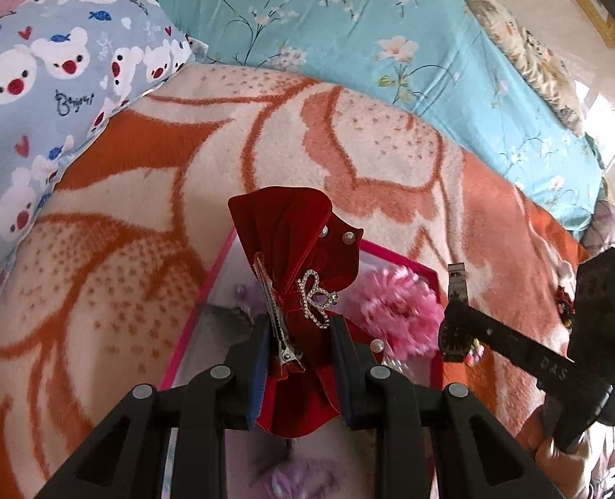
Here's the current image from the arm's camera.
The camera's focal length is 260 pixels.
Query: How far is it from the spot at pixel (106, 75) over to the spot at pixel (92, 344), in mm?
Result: 277mm or so.
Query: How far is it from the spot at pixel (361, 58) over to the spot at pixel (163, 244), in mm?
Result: 394mm or so.
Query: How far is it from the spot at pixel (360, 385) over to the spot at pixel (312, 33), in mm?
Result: 446mm or so.
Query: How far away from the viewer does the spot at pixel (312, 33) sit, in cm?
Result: Roughly 31cm.
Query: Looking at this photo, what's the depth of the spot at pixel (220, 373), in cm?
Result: It's about 7cm away.
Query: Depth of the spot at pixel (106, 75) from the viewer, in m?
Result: I'd estimate 0.18m.
